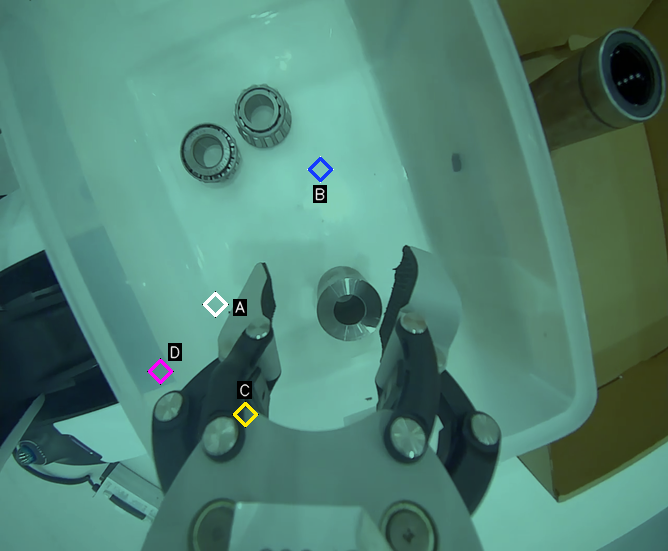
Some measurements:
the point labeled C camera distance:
0.063 m.
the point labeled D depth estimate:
0.197 m.
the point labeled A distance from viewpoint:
0.191 m.
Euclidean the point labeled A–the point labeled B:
0.129 m.
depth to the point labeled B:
0.181 m.
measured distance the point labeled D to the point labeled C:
0.183 m.
